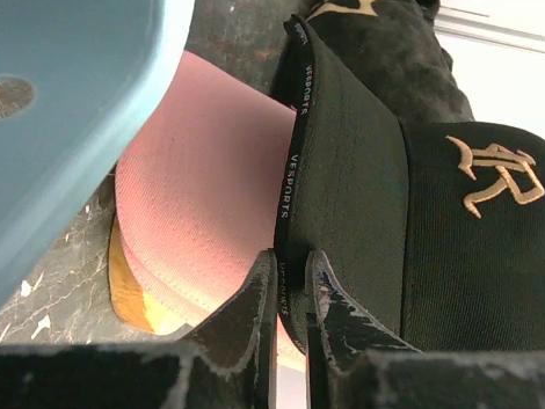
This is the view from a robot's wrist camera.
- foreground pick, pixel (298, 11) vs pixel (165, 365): Pixel (165, 365)
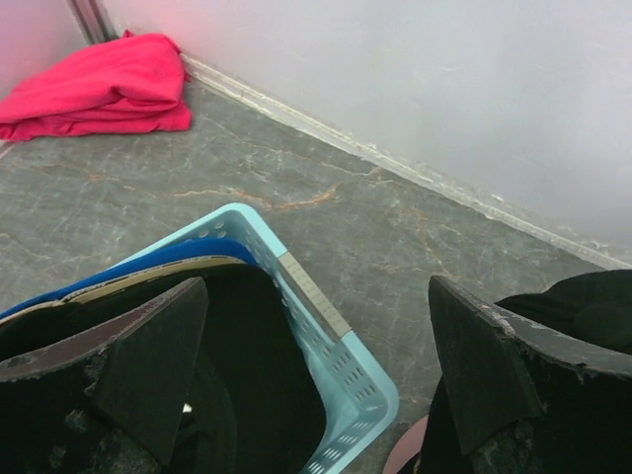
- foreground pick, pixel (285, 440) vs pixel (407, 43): Pixel (285, 440)
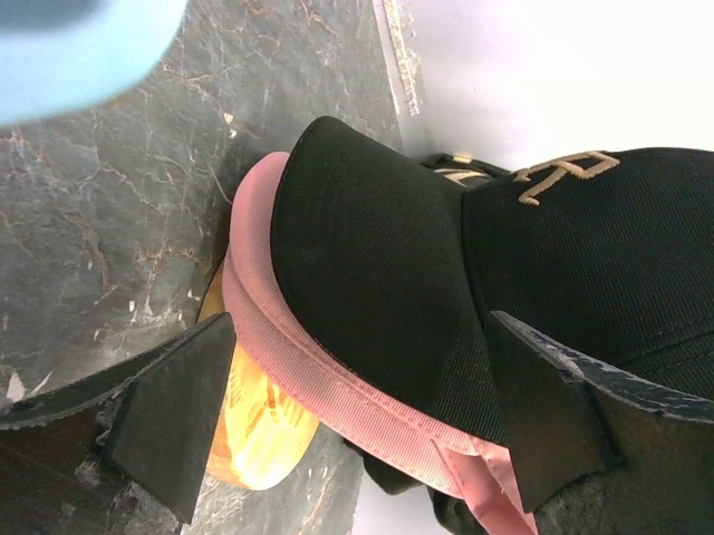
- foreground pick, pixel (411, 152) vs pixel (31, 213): Pixel (31, 213)
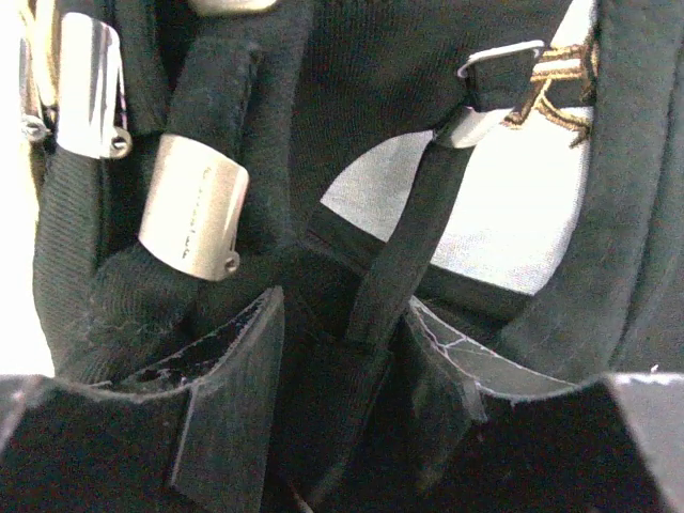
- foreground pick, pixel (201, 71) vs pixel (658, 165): Pixel (201, 71)
